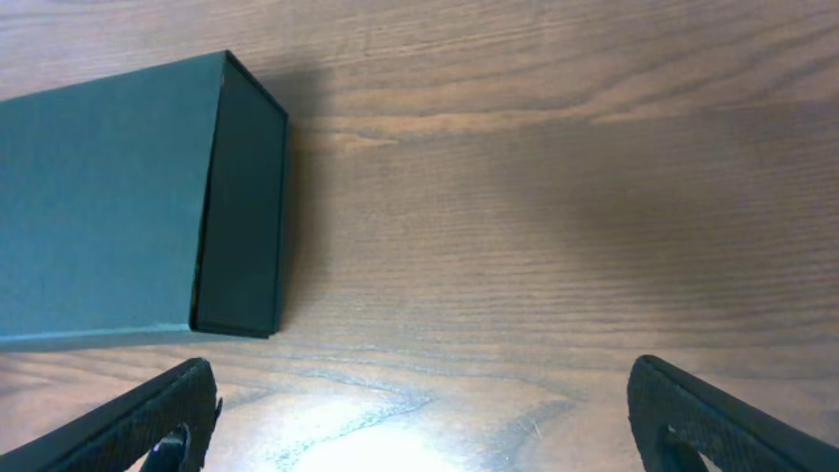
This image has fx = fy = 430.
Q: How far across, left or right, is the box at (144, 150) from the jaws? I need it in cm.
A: left by 17.0 cm
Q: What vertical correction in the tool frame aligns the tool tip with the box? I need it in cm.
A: up by 1.0 cm
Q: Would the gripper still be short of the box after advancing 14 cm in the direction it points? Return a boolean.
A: true
